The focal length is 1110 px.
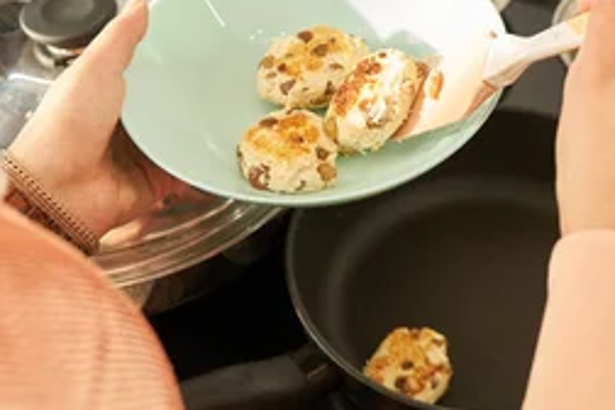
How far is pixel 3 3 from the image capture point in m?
0.94

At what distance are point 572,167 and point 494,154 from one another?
399 mm

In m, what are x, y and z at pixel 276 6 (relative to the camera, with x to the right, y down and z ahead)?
(-0.02, -0.16, 0.90)

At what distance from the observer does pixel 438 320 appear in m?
0.84

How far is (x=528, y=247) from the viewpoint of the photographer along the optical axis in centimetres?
89

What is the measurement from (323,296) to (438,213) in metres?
0.14

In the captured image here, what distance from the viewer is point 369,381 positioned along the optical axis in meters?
0.69

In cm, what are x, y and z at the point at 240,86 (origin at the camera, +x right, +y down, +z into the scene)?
(-5, -9, 86)

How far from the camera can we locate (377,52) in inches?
32.8

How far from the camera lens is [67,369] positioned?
35 centimetres

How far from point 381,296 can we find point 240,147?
177 millimetres

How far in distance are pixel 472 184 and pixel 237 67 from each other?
0.75ft

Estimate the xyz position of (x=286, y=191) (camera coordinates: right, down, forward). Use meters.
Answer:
(-0.01, -0.01, 0.75)

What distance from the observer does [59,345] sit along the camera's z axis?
1.17ft

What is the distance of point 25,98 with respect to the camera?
85 cm

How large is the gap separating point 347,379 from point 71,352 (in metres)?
0.37

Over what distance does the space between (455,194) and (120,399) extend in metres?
0.61

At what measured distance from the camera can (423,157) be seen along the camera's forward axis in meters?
0.76
